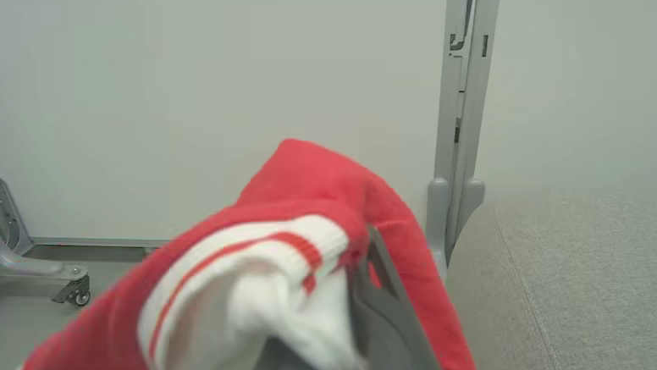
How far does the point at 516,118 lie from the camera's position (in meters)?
0.750

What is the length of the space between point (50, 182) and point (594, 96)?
1.107 meters

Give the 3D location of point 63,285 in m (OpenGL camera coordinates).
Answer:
(-0.564, -0.214, -0.865)

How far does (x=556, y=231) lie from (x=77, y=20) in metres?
0.843

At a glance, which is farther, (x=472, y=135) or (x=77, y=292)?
(x=77, y=292)

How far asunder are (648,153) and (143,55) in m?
0.948

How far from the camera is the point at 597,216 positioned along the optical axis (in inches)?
16.99

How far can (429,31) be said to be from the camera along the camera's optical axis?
0.710m

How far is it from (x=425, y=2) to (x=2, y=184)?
969 millimetres

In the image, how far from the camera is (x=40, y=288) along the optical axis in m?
0.873

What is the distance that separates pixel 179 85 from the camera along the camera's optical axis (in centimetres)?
79.0

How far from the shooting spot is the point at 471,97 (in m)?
0.746

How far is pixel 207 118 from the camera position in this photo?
0.813m

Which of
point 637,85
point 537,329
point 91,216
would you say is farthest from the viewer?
point 91,216

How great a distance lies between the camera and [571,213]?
0.444 meters

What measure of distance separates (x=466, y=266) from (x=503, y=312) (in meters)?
0.119

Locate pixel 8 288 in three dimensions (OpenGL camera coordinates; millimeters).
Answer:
(-726, -235, -918)

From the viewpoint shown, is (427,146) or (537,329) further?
(427,146)

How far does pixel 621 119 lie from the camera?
0.731 metres

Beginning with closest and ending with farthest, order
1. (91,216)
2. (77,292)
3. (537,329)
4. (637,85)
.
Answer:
(537,329)
(637,85)
(77,292)
(91,216)

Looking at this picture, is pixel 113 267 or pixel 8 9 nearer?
pixel 8 9

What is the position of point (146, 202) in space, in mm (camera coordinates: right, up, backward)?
(-399, -40, -909)

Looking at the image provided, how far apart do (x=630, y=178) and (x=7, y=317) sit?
4.201ft
